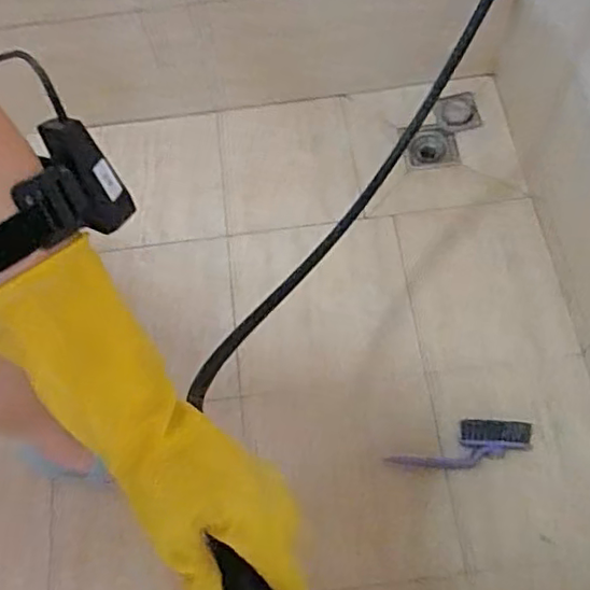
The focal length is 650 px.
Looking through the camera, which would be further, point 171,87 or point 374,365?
point 171,87

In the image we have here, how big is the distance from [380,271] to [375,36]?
0.444m

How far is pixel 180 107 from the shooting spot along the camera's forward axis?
1258 millimetres

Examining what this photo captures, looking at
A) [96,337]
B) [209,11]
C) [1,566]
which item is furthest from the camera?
[209,11]

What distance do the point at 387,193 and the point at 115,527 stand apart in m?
0.730

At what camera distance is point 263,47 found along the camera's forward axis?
1204mm

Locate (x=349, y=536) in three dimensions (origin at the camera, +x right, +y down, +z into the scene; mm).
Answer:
(83, 368, 990)

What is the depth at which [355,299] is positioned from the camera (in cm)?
112.1

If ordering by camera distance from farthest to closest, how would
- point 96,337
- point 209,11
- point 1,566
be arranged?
point 209,11 → point 1,566 → point 96,337

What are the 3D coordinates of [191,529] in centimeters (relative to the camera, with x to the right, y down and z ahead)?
(-6.2, 14.0, 39.0)

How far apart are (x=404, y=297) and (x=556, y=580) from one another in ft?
1.570

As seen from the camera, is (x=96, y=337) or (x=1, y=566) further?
(x=1, y=566)

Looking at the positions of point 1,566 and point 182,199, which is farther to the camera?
point 182,199

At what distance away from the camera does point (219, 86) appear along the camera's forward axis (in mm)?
1240

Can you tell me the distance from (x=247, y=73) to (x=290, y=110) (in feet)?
0.355

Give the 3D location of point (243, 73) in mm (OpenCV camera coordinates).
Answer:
(-96, -418, 1235)

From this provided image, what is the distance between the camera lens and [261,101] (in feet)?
4.237

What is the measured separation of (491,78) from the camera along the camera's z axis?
1299 millimetres

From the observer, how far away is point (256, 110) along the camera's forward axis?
4.223ft

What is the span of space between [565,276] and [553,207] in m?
0.115

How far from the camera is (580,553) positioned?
3.039 ft

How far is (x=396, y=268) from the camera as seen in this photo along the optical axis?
1136 millimetres

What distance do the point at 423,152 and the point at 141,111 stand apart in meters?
0.546
